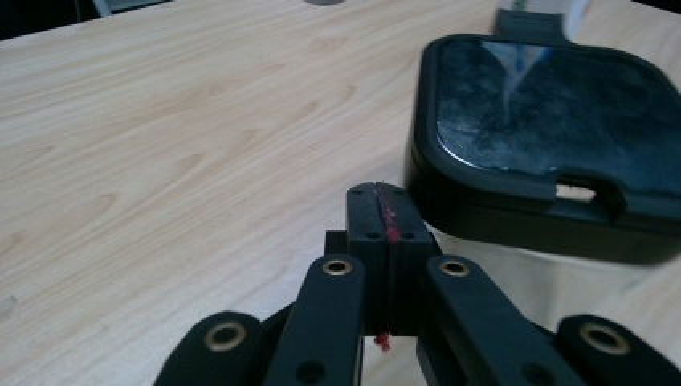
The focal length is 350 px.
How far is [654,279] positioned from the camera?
155 mm

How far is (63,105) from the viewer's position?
0.233 metres

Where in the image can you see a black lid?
(554, 137)

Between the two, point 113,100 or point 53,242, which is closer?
point 53,242

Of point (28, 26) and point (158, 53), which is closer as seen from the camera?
point (158, 53)

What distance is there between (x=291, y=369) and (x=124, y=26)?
14.43 inches

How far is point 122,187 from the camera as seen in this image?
18.6cm

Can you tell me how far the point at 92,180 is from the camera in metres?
0.189

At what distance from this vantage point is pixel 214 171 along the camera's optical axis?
19.5cm

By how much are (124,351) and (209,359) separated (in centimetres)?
10.8

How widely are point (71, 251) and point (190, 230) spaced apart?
53mm

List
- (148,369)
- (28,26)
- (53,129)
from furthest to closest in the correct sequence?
(28,26) → (53,129) → (148,369)

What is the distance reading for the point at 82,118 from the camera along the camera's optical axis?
225 millimetres

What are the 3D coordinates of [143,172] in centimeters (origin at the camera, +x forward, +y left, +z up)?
(19.3, 10.9, 1.1)

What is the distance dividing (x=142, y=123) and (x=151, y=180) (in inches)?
2.21

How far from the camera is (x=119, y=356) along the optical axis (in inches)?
5.15

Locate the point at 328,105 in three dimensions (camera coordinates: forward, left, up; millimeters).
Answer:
(236, 7, 59)

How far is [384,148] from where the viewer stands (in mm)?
209
